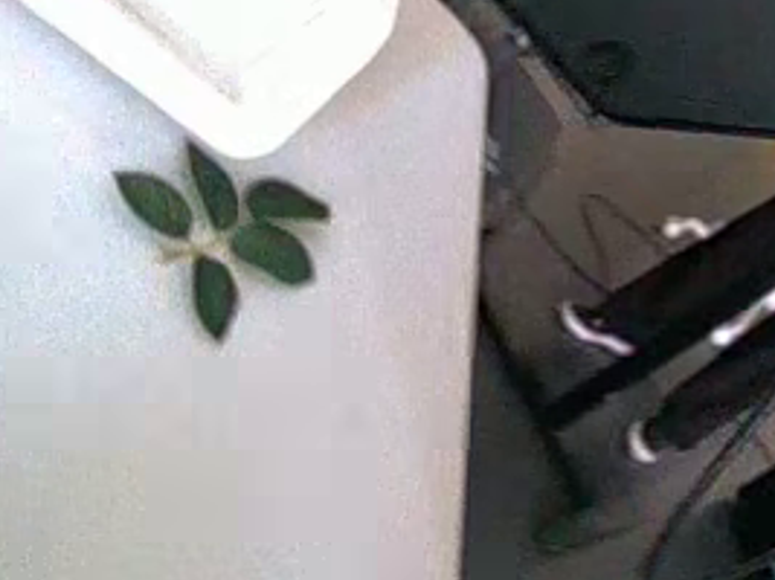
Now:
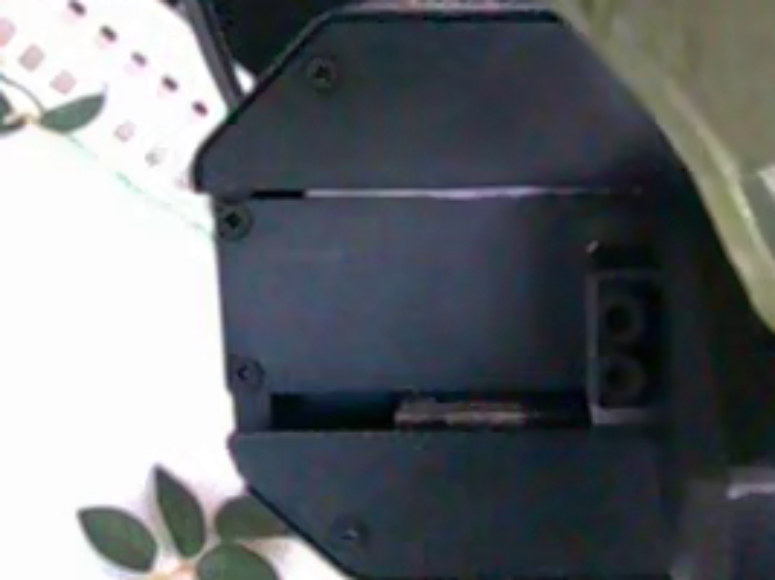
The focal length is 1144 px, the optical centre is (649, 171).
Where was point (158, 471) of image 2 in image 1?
[190, 146]
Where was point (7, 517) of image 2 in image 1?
[44, 173]
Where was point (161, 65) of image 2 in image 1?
out of view
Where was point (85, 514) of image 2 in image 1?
[121, 177]
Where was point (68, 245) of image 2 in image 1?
out of view
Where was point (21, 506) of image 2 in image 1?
[58, 163]
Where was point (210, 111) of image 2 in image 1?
out of view
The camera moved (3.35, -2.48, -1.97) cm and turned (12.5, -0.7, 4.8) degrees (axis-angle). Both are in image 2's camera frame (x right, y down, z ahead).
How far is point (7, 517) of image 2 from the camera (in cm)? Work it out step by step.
Match in image 1: (44, 173)
Lens distortion: too large to triangulate
Depth by eye ≈ 50.1 cm
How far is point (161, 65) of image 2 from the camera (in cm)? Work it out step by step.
Match in image 1: out of view, so can't triangulate
Depth by eye ≈ 76.6 cm
